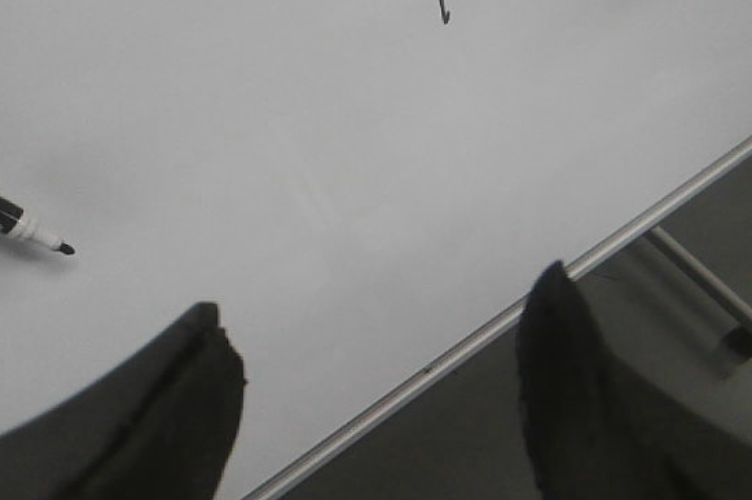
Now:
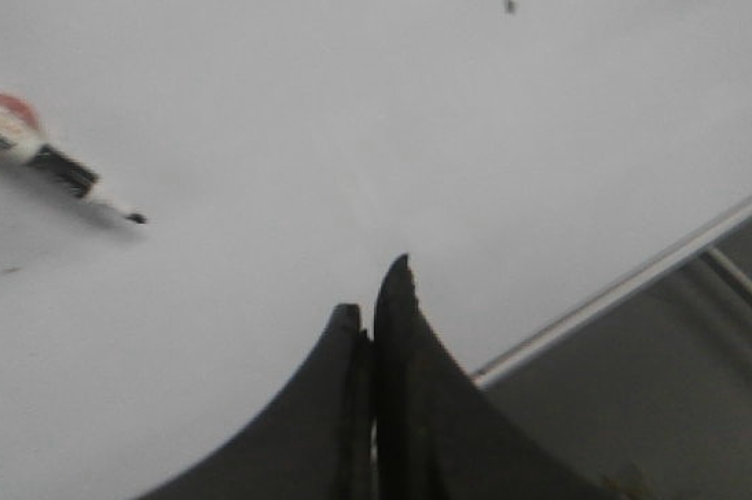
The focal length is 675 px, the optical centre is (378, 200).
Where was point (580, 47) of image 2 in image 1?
[515, 51]
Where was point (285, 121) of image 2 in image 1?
[220, 140]
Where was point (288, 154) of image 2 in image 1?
[225, 173]
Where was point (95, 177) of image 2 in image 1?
[19, 211]
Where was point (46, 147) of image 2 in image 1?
out of view
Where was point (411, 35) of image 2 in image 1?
[346, 47]
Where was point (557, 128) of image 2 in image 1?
[496, 132]
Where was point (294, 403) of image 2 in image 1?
on the gripper
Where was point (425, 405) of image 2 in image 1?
on the gripper
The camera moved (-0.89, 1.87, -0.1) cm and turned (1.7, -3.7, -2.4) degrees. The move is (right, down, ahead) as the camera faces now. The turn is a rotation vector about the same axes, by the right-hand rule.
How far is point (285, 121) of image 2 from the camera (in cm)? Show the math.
In image 1: (220, 140)
Lens distortion: small
With the camera's turn undone = (220, 140) rotated by (-1.7, 3.7, 2.4) degrees = (268, 155)
Disparity in y = 155 - 121 = 34 px
Pixels from centre = 155 - 200 = -45 px
Depth = (focal length * move down - pixels from centre * move ahead) / disparity = (675 * 1.87 - (-45) * (-0.1)) / 34 = (1262.25 - 4.5) / 34 = 1257.75 / 34 = 37.0 cm
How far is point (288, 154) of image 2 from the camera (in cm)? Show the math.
In image 1: (225, 173)
Lens distortion: small
With the camera's turn undone = (225, 173) rotated by (-1.7, 3.7, 2.4) degrees = (271, 188)
Disparity in y = 188 - 154 = 34 px
Pixels from centre = 188 - 200 = -12 px
Depth = (focal length * move down - pixels from centre * move ahead) / disparity = (675 * 1.87 - (-12) * (-0.1)) / 34 = (1262.25 - 1.2) / 34 = 1261.05 / 34 = 37.1 cm
